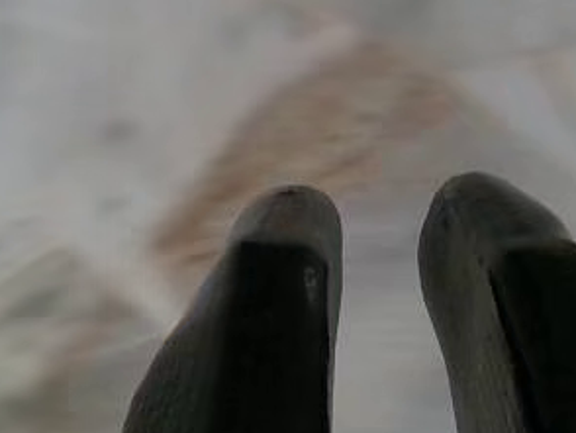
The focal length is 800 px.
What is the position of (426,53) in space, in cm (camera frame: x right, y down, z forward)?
(13.8, -16.2, 78.1)

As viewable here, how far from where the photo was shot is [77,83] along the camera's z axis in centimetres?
78.8

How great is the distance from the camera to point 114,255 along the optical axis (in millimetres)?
710

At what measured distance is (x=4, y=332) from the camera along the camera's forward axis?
27.70 inches

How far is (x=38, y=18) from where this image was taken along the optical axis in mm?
807

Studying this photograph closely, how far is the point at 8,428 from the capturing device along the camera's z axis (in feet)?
2.221

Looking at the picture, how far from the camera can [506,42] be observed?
78.7 centimetres

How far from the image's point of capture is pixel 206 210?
0.717 meters

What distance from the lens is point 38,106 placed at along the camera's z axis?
788 millimetres

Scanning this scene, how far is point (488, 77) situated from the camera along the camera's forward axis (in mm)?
778

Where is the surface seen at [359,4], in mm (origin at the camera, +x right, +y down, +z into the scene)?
(72, -214, 791)
